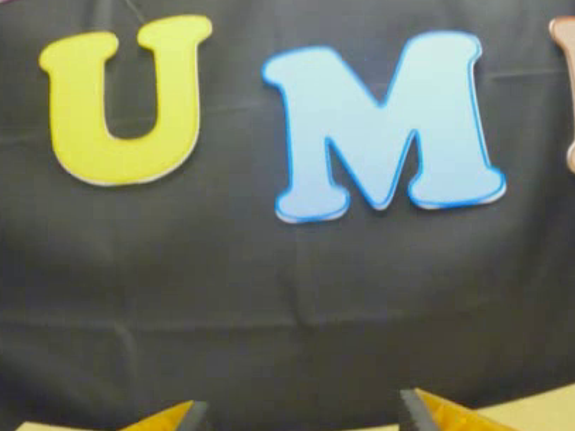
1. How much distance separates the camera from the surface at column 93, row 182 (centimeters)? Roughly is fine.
75
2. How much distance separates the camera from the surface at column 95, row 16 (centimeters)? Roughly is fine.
75
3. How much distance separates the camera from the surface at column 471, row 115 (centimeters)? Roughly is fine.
72
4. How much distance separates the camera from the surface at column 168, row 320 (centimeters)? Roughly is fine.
75
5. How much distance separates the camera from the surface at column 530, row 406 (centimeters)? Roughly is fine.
61
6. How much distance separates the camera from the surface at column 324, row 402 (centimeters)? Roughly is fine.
76
